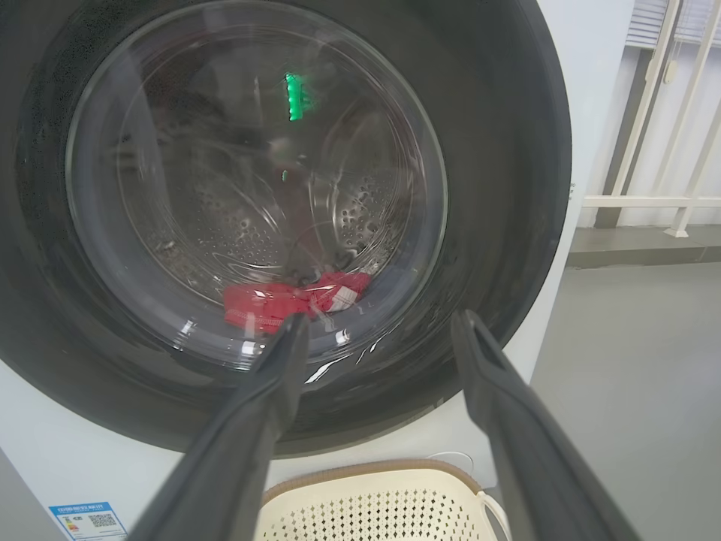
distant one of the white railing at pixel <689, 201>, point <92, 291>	the white railing at pixel <689, 201>
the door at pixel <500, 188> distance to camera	11.1 inches
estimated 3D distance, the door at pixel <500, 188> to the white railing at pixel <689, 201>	63.2 inches
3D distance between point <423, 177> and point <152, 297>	10.7 inches
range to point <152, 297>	13.6 inches
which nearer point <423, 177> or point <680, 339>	point <423, 177>
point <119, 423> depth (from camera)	13.3 inches
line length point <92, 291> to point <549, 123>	15.1 inches
